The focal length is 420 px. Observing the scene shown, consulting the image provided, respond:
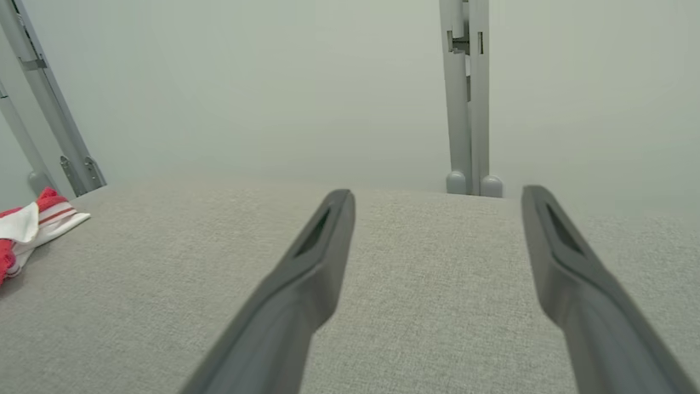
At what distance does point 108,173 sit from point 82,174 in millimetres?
79

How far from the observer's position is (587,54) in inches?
22.29

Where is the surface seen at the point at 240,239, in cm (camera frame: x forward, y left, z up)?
(46.2, 10.9, -4.3)

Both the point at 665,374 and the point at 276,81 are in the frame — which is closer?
the point at 665,374

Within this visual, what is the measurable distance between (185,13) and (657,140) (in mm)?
890

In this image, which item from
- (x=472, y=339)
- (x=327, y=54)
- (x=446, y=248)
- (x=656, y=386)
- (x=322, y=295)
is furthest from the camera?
(x=327, y=54)

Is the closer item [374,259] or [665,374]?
[665,374]

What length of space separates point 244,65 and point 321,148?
22.2 cm

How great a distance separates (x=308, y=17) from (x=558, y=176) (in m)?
0.528

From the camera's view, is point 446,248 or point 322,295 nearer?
point 322,295

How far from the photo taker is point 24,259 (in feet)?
1.662

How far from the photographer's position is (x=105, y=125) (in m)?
1.137

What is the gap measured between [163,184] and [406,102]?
41.0 centimetres

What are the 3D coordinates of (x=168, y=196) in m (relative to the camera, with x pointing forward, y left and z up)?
(0.603, 0.233, 0.002)

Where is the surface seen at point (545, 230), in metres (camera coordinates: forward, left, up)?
(0.088, -0.043, -0.008)

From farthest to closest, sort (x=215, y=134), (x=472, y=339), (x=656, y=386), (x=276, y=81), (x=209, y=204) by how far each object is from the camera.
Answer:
(x=215, y=134)
(x=276, y=81)
(x=209, y=204)
(x=472, y=339)
(x=656, y=386)

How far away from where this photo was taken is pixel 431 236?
408 millimetres

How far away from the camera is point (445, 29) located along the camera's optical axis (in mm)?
661

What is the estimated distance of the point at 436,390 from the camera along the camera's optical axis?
0.265m

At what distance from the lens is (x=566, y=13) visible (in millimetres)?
554

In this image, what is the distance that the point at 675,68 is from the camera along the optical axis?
0.520m

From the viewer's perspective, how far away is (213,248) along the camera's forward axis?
456 mm

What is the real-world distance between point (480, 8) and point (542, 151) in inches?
10.22
